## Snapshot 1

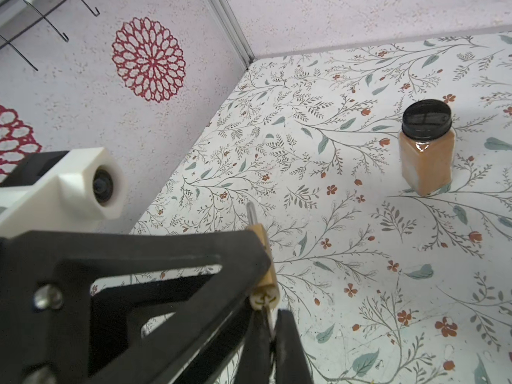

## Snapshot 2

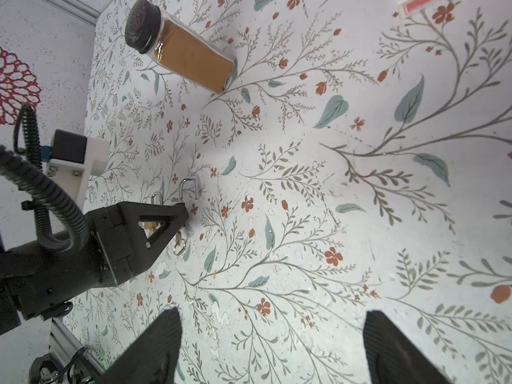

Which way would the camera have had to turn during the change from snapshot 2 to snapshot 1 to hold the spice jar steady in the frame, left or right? right
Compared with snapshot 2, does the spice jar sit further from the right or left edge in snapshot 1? left
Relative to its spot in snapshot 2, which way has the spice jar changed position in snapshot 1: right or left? right
